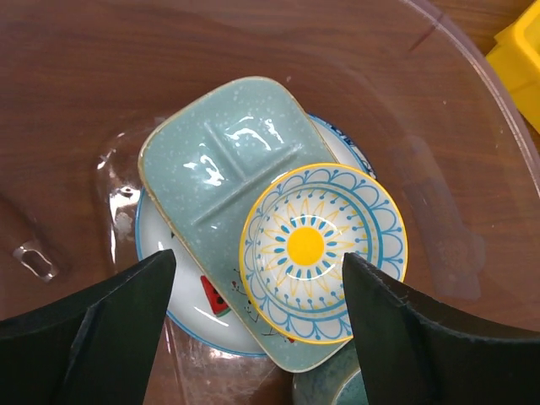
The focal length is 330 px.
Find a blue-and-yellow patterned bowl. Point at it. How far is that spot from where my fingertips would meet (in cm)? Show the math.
Where the fingertips would meet: at (257, 259), depth ≈ 14.8 cm
Blue-and-yellow patterned bowl: at (323, 211), depth ≈ 26.5 cm
Forward = object depth - fingertip depth = 26.5 - 14.8 = 11.7 cm
Right of the fingertips ≈ 4.7 cm
Down from the fingertips ≈ -1.9 cm
Distance = √(forward² + right² + down²) = √(11.7² + 4.7² + (-1.9)²) = 12.8 cm
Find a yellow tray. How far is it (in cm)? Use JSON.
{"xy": [515, 58], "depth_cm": 35.6}
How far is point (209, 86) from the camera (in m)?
0.328
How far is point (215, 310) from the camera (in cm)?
25.2
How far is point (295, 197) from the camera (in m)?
0.251
